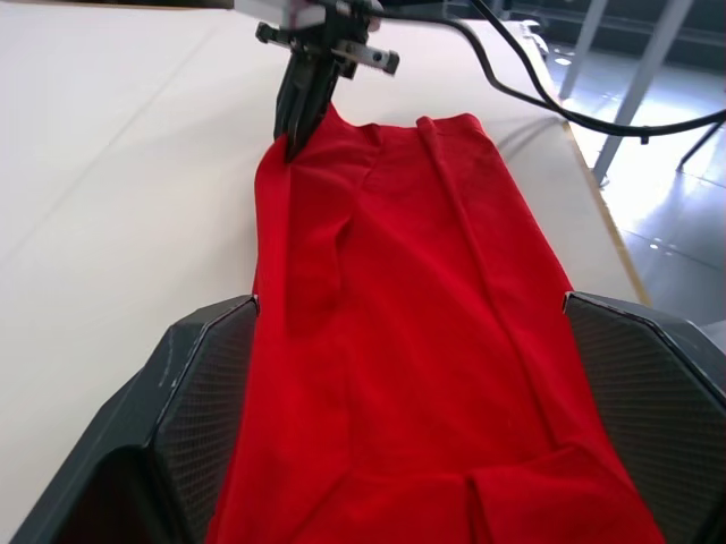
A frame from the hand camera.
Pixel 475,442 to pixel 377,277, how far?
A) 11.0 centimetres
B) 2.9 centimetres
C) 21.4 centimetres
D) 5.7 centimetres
A)
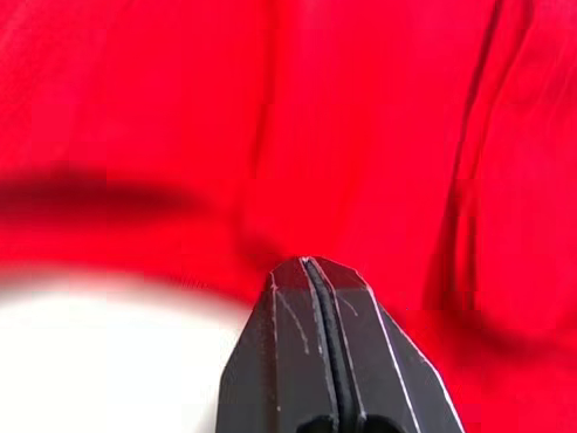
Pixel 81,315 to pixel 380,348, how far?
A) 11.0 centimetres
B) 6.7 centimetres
B)
